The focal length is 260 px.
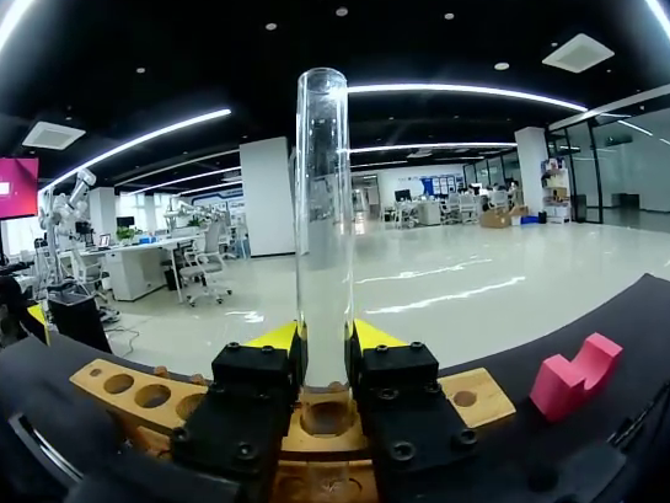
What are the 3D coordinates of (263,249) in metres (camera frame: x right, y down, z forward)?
(-1.405, -0.037, 5.013)

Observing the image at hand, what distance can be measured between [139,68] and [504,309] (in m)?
4.398

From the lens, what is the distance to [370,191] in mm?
5423

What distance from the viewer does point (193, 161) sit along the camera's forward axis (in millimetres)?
4848

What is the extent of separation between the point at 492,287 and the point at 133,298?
14.554 feet

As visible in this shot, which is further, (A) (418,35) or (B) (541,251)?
(B) (541,251)

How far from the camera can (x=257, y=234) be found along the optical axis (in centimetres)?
496.1

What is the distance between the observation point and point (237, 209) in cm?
519.7

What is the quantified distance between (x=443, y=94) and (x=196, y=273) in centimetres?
460.1

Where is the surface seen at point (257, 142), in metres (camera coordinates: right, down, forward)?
(-1.537, -2.140, 4.650)

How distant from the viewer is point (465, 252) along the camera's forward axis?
367.5 centimetres

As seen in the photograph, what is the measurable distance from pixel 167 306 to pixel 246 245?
106.66 inches

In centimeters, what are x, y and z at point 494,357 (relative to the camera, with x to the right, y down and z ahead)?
(16.3, 11.3, 21.5)

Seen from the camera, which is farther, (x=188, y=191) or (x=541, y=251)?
(x=188, y=191)

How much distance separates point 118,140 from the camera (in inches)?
119.33

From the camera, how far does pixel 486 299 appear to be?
6.938 ft

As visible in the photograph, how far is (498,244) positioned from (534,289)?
2.046m

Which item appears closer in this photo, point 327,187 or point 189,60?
point 327,187

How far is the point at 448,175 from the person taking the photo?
5.355m

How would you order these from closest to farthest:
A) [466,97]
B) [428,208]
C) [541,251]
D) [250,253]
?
1. [541,251]
2. [466,97]
3. [250,253]
4. [428,208]

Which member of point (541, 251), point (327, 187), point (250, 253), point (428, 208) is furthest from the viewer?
point (428, 208)

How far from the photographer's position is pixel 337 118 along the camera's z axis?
88mm

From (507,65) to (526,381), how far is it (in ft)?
13.625
